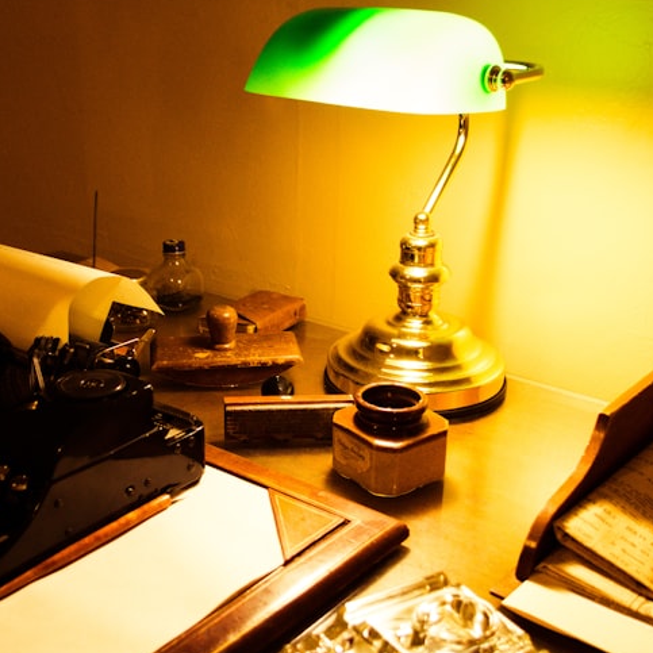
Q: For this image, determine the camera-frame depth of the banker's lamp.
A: 3.7 feet or so.
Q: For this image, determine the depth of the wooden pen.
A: 3.4 feet or so.
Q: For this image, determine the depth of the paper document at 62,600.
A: 3.3 feet or so.
